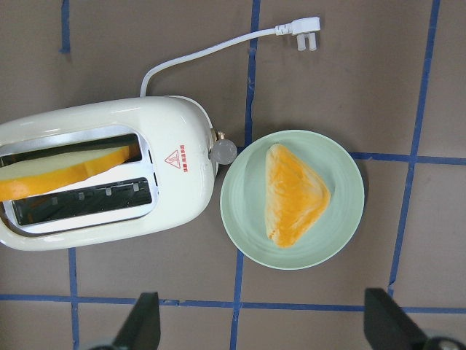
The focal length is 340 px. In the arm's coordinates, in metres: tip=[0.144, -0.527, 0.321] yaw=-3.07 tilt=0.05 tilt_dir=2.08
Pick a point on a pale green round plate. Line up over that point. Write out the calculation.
Pale green round plate: pixel (243, 189)
Where the gripper would land: (238, 185)
Gap right in the picture ≈ 0.008 m
Gap up in the picture ≈ -0.006 m
Picture right, in the arm's axes = (cos(yaw), sin(yaw)) = (cos(-3.07), sin(-3.07)) = (-0.997, -0.072)
Picture up, in the arm's axes = (-sin(yaw), cos(yaw)) = (0.072, -0.997)
Move = gap right * picture right + gap up * picture up = 0.008 * (-0.997, -0.072) + (-0.006) * (0.072, -0.997) = (-0.008, 0.005) m
Goal = tip + move = (0.144, -0.527) + (-0.008, 0.005) = (0.136, -0.522) m
Distance to move = sqrt((-0.008)^2 + 0.005^2) = 0.009 m
Lined up before moving (within 0.02 m)? 0.009 < 0.02, so yes
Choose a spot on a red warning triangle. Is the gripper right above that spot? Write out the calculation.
Red warning triangle: pixel (172, 160)
Where the gripper would land: (238, 185)
Gap right in the picture ≈ -0.064 m
Gap up in the picture ≈ 0.052 m
Picture right, in the arm's axes = (cos(yaw), sin(yaw)) = (cos(-3.07), sin(-3.07)) = (-0.997, -0.072)
Picture up, in the arm's axes = (-sin(yaw), cos(yaw)) = (0.072, -0.997)
Move = gap right * picture right + gap up * picture up = -0.064 * (-0.997, -0.072) + 0.052 * (0.072, -0.997) = (0.068, -0.047) m
Goal = tip + move = (0.144, -0.527) + (0.068, -0.047) = (0.212, -0.574) m
Distance to move = sqrt(0.068^2 + (-0.047)^2) = 0.083 m
Lined up (within 0.02 m)? 0.083 >= 0.02, so no
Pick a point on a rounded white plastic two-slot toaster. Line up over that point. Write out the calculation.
Rounded white plastic two-slot toaster: pixel (157, 191)
Where the gripper would land: (238, 185)
Gap right in the picture ≈ -0.081 m
Gap up in the picture ≈ 0.022 m
Picture right, in the arm's axes = (cos(yaw), sin(yaw)) = (cos(-3.07), sin(-3.07)) = (-0.997, -0.072)
Picture up, in the arm's axes = (-sin(yaw), cos(yaw)) = (0.072, -0.997)
Move = gap right * picture right + gap up * picture up = -0.081 * (-0.997, -0.072) + 0.022 * (0.072, -0.997) = (0.082, -0.016) m
Goal = tip + move = (0.144, -0.527) + (0.082, -0.016) = (0.226, -0.543) m
Distance to move = sqrt(0.082^2 + (-0.016)^2) = 0.084 m
Lined up before moving (within 0.02 m)? 0.084 >= 0.02, so no
